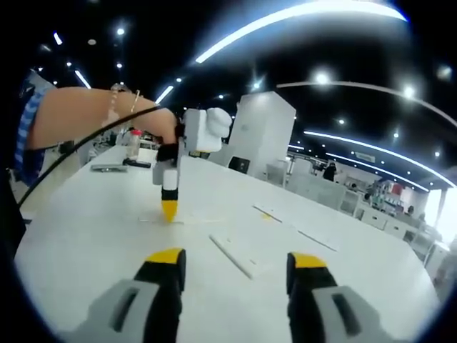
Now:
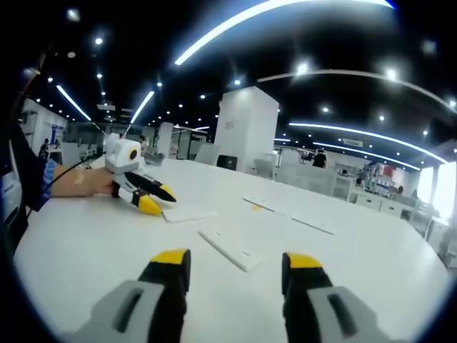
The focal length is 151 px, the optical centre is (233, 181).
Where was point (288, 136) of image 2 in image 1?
[302, 144]
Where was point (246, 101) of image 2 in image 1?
[264, 105]
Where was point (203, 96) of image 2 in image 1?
[221, 96]
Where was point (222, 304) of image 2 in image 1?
[227, 308]
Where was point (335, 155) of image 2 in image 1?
[346, 168]
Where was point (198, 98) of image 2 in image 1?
[216, 98]
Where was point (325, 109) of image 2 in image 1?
[341, 121]
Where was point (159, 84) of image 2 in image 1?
[179, 80]
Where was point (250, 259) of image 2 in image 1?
[257, 268]
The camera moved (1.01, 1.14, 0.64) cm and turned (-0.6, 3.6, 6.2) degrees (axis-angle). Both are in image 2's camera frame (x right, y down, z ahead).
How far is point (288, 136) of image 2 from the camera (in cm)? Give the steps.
Same point in image 1: (302, 144)
Lens distortion: too large to triangulate
Depth by eye ≈ 472.3 cm
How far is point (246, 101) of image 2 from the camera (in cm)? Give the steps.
Same point in image 1: (264, 105)
Lens distortion: too large to triangulate
Depth by eye ≈ 256.9 cm
